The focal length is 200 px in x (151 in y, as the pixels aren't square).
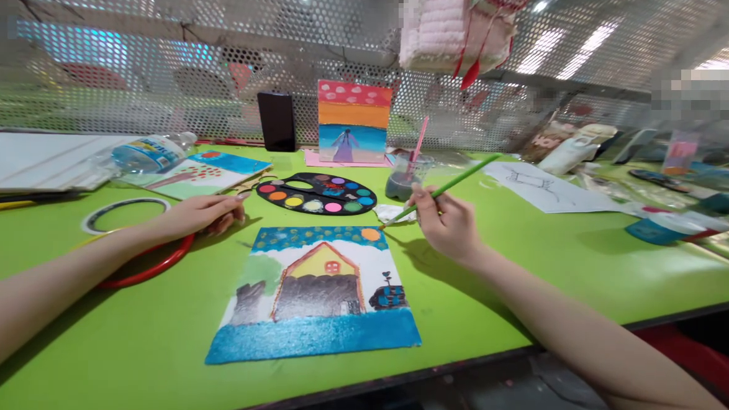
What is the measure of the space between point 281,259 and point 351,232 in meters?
0.104

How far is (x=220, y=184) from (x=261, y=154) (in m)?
0.178

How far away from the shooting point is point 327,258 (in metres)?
0.245

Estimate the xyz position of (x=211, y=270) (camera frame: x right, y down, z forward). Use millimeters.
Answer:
(-171, 97, 208)

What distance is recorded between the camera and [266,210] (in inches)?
12.07

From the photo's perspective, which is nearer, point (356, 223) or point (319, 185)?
point (356, 223)

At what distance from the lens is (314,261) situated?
0.238 m

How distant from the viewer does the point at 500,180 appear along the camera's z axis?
543mm

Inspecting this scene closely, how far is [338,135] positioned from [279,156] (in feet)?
0.531

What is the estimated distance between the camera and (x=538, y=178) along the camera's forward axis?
1.902 feet

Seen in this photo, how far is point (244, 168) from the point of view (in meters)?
0.380

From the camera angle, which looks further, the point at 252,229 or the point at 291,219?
the point at 291,219

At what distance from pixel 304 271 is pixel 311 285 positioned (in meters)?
0.022

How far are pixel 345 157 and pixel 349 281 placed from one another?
387mm

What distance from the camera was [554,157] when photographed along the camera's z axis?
0.626 metres

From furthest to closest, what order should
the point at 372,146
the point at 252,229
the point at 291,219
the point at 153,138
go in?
the point at 372,146
the point at 153,138
the point at 291,219
the point at 252,229

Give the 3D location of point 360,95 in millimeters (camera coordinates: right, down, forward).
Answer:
(-10, -339, 455)

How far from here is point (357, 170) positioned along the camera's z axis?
1.556ft

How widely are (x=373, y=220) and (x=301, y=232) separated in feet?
0.383

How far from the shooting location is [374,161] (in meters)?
0.517

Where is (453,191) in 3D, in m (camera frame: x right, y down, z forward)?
(0.204, -0.043, 0.468)

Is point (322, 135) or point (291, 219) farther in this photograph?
point (322, 135)

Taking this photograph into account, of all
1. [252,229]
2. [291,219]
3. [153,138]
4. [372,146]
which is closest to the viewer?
[252,229]
